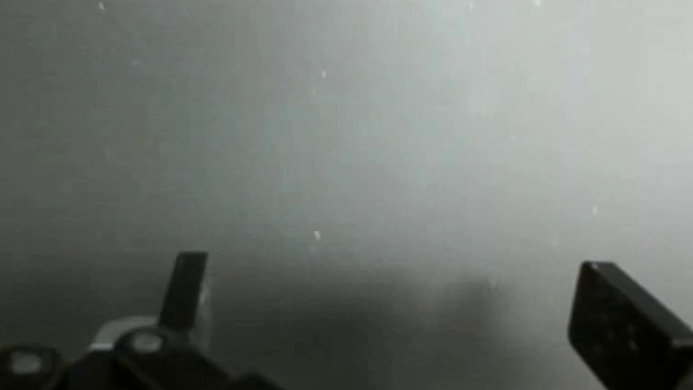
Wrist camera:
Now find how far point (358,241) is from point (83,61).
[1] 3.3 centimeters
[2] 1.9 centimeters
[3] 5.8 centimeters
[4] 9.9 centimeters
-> 4
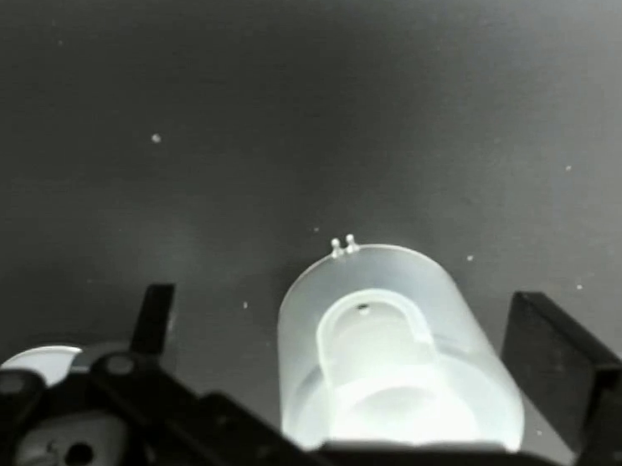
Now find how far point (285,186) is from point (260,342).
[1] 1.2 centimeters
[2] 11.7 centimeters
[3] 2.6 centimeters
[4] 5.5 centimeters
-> 4
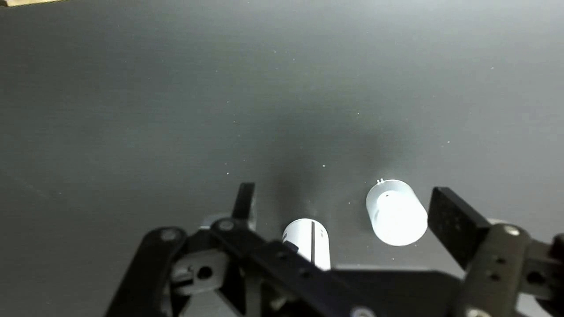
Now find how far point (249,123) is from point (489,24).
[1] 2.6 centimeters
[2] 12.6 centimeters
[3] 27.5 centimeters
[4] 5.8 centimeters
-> 3
